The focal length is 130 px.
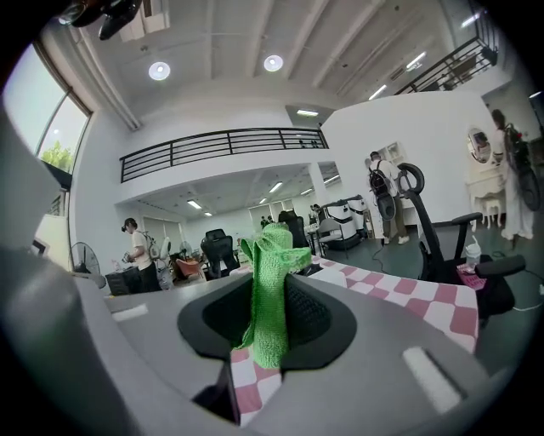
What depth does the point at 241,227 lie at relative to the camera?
19.149ft

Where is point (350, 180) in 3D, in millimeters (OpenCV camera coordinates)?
(2178, -895, 3140)

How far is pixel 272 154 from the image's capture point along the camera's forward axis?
10.255 ft

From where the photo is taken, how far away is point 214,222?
5526 millimetres

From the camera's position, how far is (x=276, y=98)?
3.559m

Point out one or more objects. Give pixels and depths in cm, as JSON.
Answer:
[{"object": "green cloth", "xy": [270, 282], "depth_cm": 9.3}]

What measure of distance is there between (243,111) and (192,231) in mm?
5146

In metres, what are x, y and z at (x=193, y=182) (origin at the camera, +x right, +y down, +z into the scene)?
(-1.765, -0.696, 2.592)

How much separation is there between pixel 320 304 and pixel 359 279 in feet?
1.619

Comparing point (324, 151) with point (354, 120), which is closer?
point (354, 120)

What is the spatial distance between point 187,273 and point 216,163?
3781 mm

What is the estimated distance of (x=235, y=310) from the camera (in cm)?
7.4

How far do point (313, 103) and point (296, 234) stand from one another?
5.068m

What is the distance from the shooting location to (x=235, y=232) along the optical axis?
5.746m

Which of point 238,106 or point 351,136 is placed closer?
point 351,136

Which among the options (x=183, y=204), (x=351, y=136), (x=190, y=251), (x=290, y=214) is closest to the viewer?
(x=290, y=214)

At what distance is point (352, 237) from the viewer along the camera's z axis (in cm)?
248.7

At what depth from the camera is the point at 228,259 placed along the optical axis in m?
2.017
